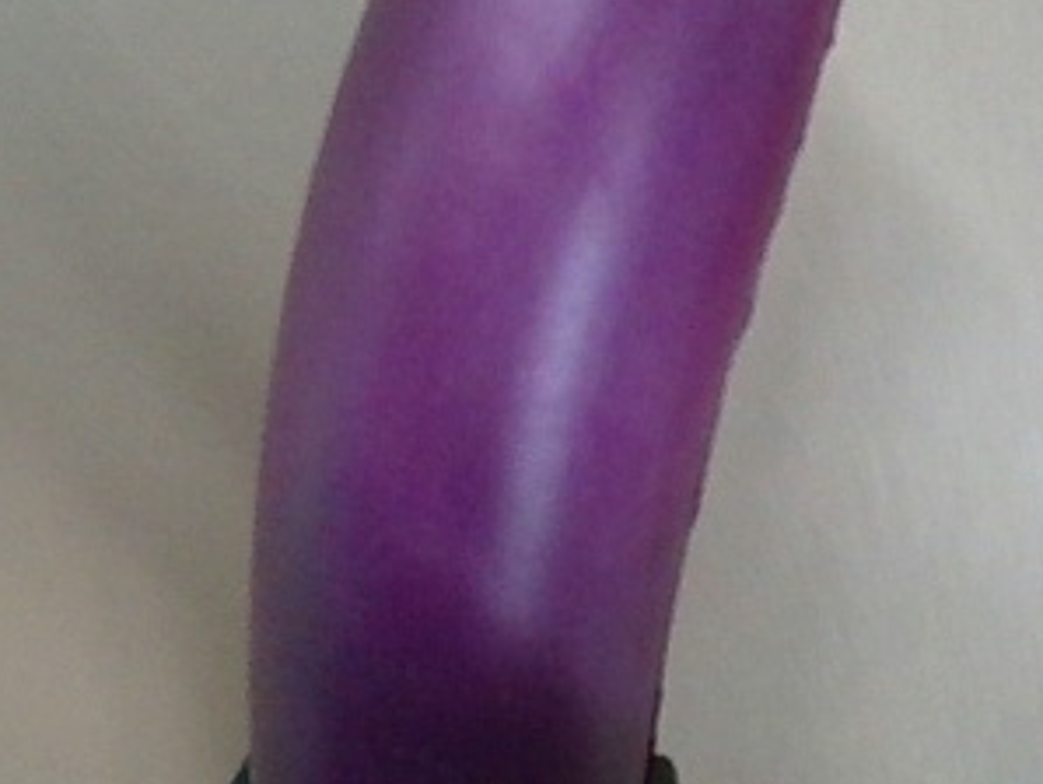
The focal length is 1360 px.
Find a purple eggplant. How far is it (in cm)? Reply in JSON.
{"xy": [568, 127], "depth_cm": 9.1}
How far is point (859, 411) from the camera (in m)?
0.199
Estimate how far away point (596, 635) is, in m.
0.107
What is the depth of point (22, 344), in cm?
20.8
